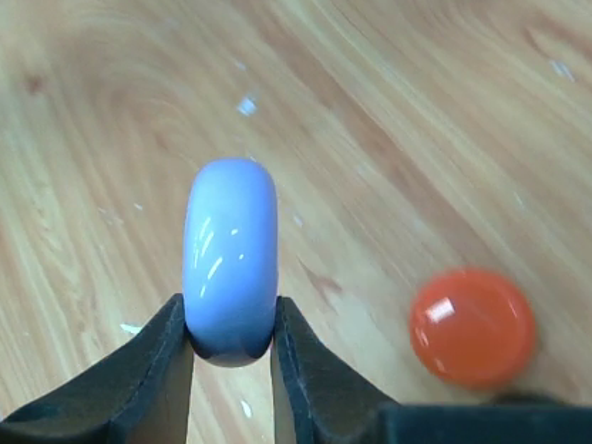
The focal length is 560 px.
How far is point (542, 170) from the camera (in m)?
0.246
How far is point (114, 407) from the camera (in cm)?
7.8
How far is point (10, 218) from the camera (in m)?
0.364
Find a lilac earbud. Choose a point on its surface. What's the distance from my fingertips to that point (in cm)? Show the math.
Where the fingertips would meet: pixel (233, 311), depth ~ 14.9 cm
Lilac earbud: pixel (231, 214), depth ~ 12.3 cm
Ahead = object depth - fingertip depth = 12.3 - 14.9 = -2.6 cm
Right of the fingertips ~ 0.1 cm
Down from the fingertips ~ -2.5 cm
Total distance = sqrt(ahead**2 + right**2 + down**2) = sqrt((-2.6)**2 + 0.1**2 + (-2.5)**2) = 3.6 cm
